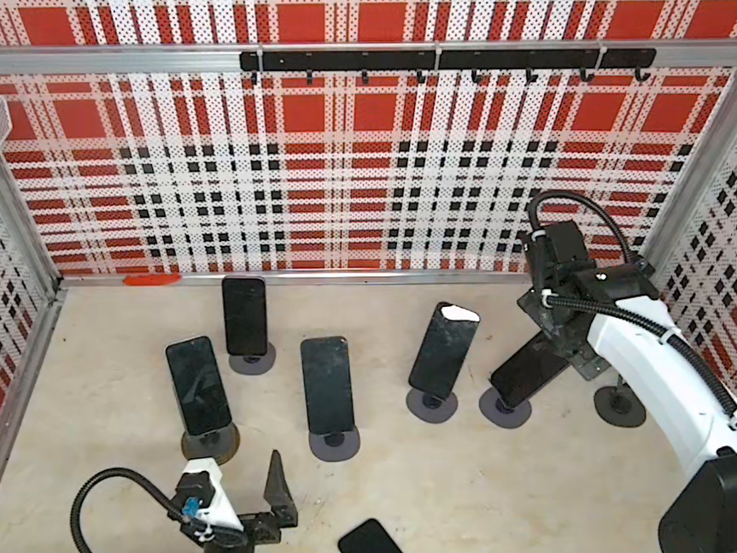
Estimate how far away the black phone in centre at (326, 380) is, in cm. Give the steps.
Endpoints: (322, 335), (331, 426)
True span ≈ 13.7 cm
Span in pixels = sqrt((331 - 322)^2 + (426 - 335)^2) = 91 px
Focal length ≈ 630 px
Distance from the camera = focal length * true span / span in pixels = 630 * 13.7 / 91 = 94.8 cm
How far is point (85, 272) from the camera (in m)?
1.284
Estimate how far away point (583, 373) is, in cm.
79.6
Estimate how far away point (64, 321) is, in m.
1.180
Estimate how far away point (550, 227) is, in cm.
69.2
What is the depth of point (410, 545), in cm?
89.2
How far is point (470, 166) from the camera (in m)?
1.100
